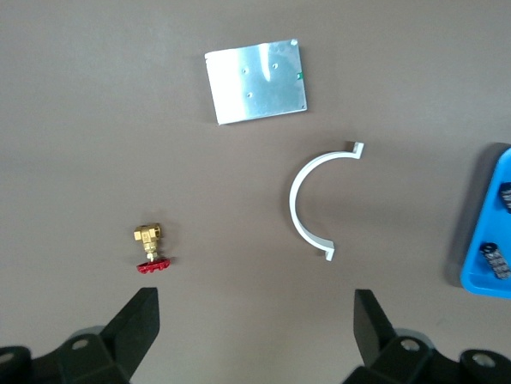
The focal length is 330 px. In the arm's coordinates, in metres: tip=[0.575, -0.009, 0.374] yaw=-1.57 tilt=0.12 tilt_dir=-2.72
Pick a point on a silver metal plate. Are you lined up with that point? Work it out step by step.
Silver metal plate: at (255, 81)
Going straight down, the gripper lands at: (259, 174)
Offset right in the picture ≈ 0.000 m
Offset up in the picture ≈ 0.141 m
Picture right, in the arm's axes = (cos(yaw), sin(yaw)) = (cos(-1.57), sin(-1.57)) = (0.001, -1.000)
Picture up, in the arm's axes = (-sin(yaw), cos(yaw)) = (1.000, 0.001)
Move = offset right × picture right + offset up × picture up = 0.000 × (0.001, -1.000) + 0.141 × (1.000, 0.001) = (0.141, 0.000) m
New position = tip + move = (0.575, -0.009) + (0.141, 0.000) = (0.716, -0.009) m
Distance to move = √(0.141² + 0.000²) = 0.141 m
Lined up (within 0.02 m)? 0.141 ≥ 0.02, so no
